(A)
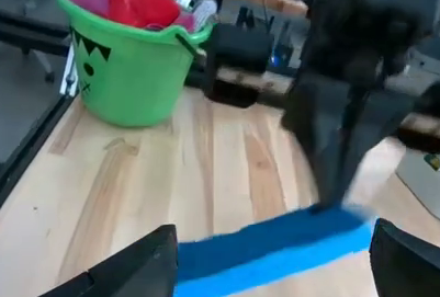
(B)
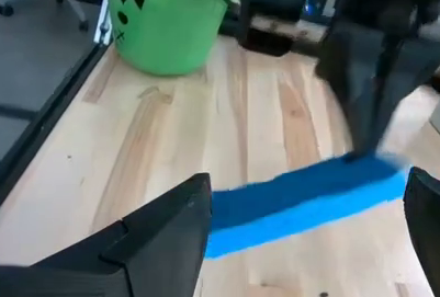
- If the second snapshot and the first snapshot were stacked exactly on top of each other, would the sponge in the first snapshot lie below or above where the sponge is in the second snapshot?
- below
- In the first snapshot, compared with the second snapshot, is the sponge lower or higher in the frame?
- lower
